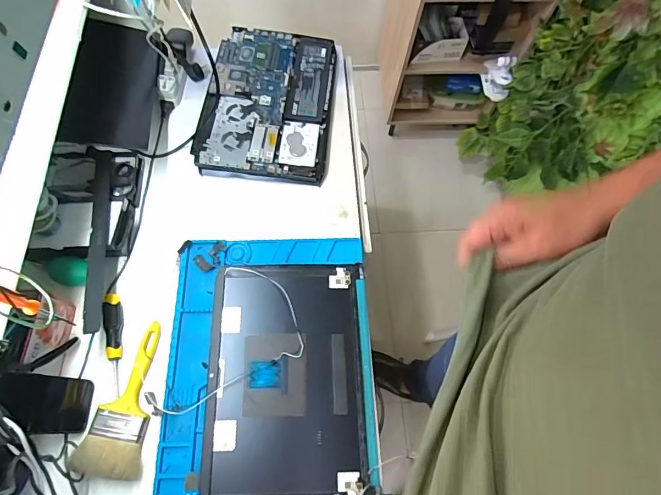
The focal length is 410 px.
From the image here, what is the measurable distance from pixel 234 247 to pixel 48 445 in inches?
15.35

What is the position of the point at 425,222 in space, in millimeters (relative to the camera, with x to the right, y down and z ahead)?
(370, -99, 1608)

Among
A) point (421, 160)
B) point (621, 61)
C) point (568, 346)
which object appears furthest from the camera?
point (421, 160)

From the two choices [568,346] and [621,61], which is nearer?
[568,346]

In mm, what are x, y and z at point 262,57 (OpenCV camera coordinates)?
(-148, -417, 880)

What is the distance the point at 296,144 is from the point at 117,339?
1.544 feet

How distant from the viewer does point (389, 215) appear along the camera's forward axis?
160.2 cm

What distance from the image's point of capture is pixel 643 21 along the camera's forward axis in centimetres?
68.9

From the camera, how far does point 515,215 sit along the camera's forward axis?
0.38 m

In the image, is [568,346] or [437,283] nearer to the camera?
[568,346]

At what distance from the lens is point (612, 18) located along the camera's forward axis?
0.70 metres

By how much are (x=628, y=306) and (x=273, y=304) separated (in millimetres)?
526

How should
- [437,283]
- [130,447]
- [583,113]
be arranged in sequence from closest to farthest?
[130,447] → [583,113] → [437,283]

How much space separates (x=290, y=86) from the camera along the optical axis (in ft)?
2.82

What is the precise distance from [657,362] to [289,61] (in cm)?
85.8

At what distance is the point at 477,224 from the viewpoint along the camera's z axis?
0.40 metres

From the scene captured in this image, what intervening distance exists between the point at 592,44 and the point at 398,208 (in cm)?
79.7

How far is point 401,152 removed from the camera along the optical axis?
1780 mm

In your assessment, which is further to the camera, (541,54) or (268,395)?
(541,54)

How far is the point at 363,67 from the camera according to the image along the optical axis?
6.304ft

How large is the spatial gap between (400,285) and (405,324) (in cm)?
14.1

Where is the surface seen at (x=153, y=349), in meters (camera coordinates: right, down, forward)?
(-0.283, 0.163, 0.640)

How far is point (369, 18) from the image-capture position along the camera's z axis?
1705mm
